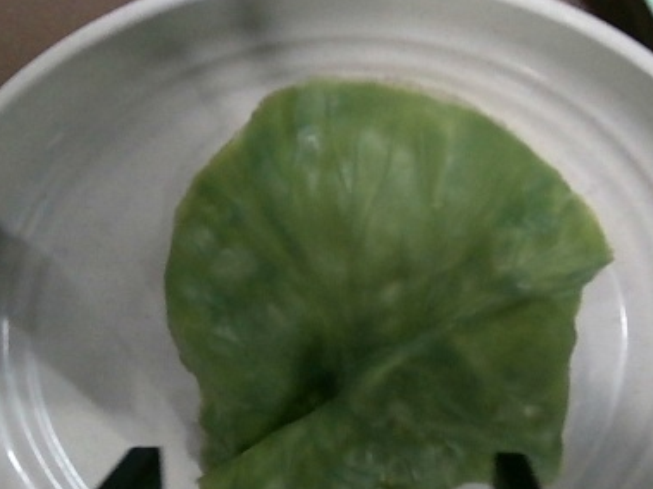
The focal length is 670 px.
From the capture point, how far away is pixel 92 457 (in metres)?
0.169

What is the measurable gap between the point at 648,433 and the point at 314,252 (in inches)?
3.88

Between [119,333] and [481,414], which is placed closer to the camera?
[481,414]

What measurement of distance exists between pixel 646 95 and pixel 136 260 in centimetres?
10.8

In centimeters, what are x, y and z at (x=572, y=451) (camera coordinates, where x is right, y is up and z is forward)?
(6.3, -5.3, 16.8)

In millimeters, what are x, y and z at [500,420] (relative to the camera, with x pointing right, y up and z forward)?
(36, -37, 136)

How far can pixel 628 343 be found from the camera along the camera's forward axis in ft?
0.507

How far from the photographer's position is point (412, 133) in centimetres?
12.3

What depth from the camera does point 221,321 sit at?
13.7cm

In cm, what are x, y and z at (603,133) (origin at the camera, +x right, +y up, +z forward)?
(5.4, 2.2, 12.7)

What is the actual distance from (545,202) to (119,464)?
0.105m

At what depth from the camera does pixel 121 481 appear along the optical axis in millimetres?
138

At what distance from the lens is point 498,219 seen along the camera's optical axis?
0.419 feet

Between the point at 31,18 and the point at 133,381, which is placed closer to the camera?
the point at 31,18

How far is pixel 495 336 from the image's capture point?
0.432ft

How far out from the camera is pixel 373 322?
0.134 meters

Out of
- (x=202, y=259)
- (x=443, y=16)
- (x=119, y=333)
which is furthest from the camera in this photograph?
(x=119, y=333)

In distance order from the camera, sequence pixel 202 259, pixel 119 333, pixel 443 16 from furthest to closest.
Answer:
pixel 119 333
pixel 202 259
pixel 443 16

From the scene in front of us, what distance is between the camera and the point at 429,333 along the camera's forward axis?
0.132 meters

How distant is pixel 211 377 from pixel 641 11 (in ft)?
0.384

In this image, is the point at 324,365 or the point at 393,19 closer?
the point at 393,19

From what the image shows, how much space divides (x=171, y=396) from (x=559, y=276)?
95 mm
